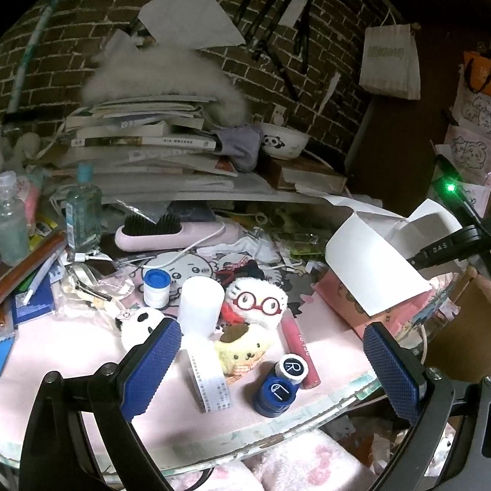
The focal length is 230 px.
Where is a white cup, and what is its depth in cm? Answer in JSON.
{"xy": [199, 303], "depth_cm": 18.9}
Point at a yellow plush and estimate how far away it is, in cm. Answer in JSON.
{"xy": [241, 345], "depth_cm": 19.6}
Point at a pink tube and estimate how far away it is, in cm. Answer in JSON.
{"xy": [299, 347], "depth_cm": 23.3}
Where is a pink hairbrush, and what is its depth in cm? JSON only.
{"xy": [171, 234], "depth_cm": 29.6}
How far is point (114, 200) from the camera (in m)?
0.27
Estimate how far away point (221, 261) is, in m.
0.34
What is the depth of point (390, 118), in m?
0.64
